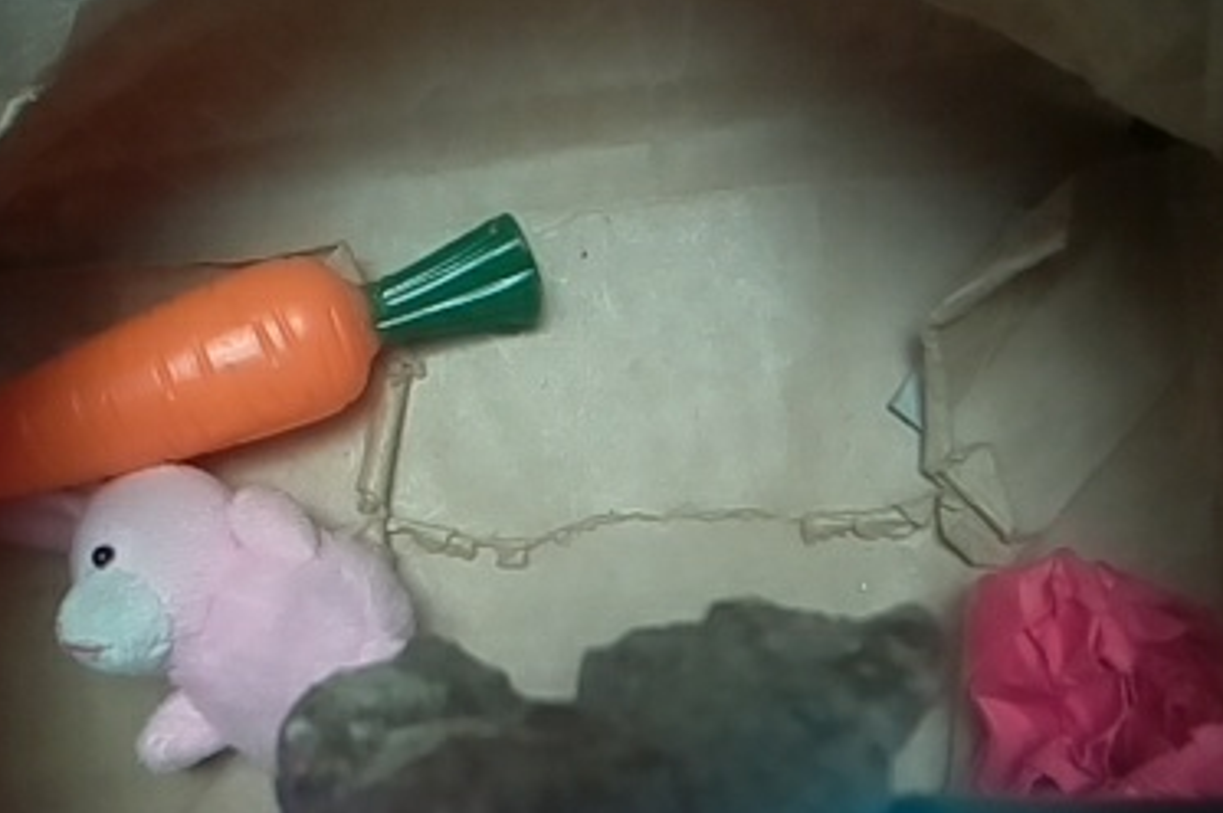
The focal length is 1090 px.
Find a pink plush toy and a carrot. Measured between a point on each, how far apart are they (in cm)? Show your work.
Pink plush toy: at (208, 585), depth ≈ 17.9 cm
Carrot: at (260, 355), depth ≈ 18.7 cm
Offset across the image ≈ 4.0 cm
Depth offset = 18.7 - 17.9 = 0.8 cm
Straight-line distance = sqrt(offset across the image^2 + depth offset^2) = sqrt(4.0^2 + 0.8^2) = 4.1 cm
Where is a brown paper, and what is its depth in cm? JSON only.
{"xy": [863, 126], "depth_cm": 19.8}
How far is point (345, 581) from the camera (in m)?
0.183
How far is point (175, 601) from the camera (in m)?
0.178
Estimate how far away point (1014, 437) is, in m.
0.197
